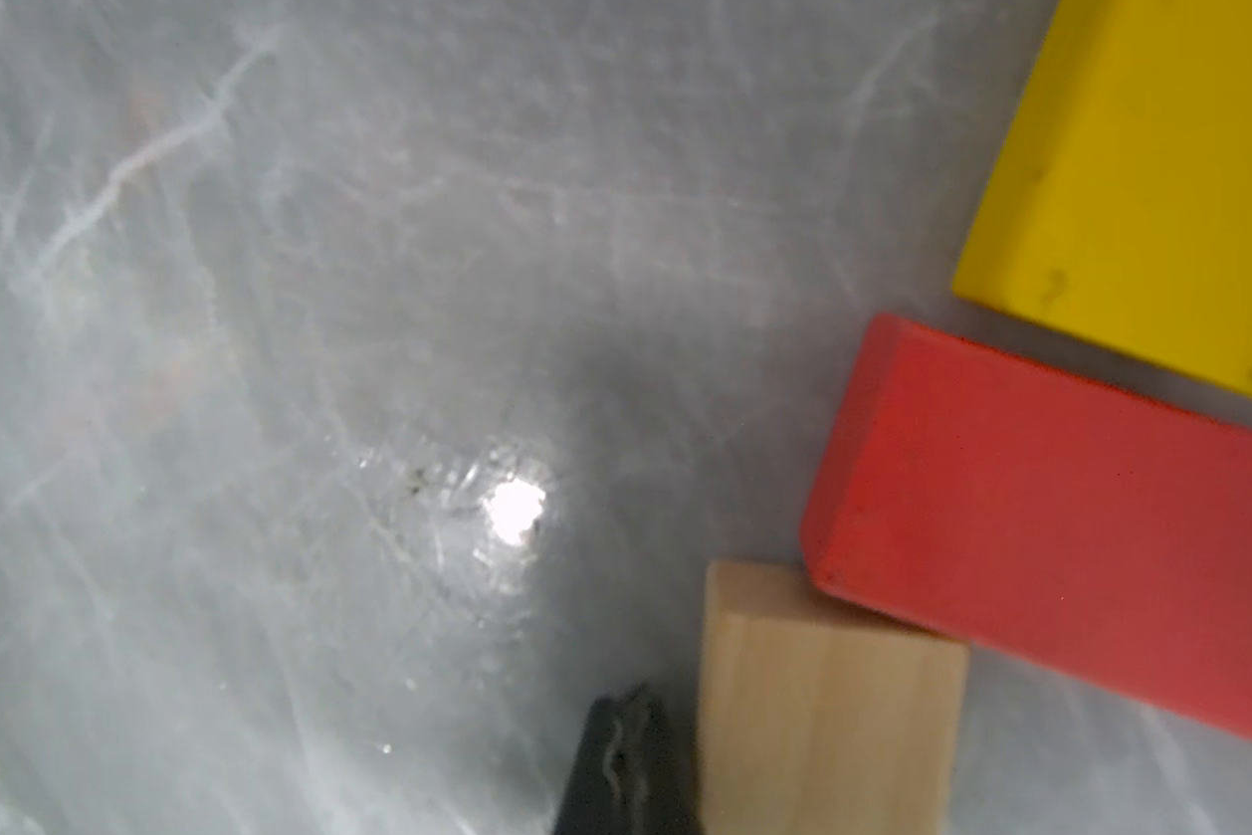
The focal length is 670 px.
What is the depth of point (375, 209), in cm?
9.0
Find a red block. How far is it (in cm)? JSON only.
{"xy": [1126, 540], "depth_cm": 7.0}
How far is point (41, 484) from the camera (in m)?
0.103
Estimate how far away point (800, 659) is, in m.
0.077
